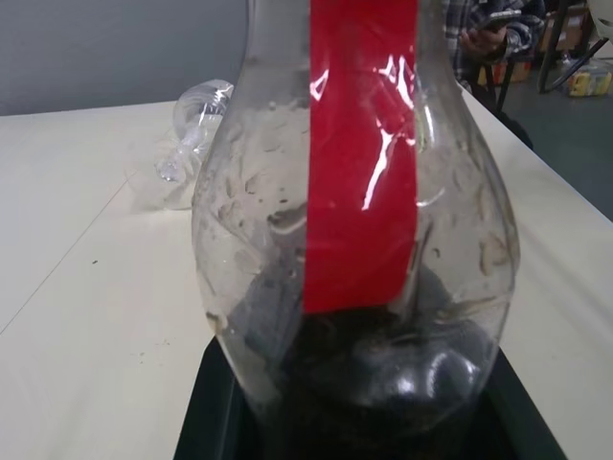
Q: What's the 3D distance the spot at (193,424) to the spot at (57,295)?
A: about 24.4 cm
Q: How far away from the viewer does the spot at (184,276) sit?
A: about 26.4 cm
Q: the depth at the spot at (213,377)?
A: about 6.6 cm
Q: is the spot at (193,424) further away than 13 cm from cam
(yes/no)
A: no
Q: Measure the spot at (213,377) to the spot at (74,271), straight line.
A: about 26.2 cm
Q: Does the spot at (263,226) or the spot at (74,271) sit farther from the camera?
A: the spot at (74,271)
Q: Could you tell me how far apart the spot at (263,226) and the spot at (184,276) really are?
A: about 17.0 cm
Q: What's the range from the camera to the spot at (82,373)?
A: about 20.4 cm
